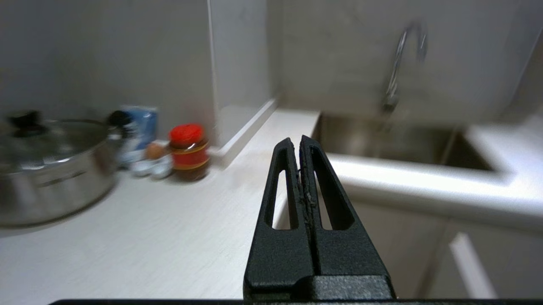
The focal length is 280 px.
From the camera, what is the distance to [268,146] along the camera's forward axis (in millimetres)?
702

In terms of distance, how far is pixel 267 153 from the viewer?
0.673 meters

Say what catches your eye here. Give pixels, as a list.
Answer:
- counter (127, 237)
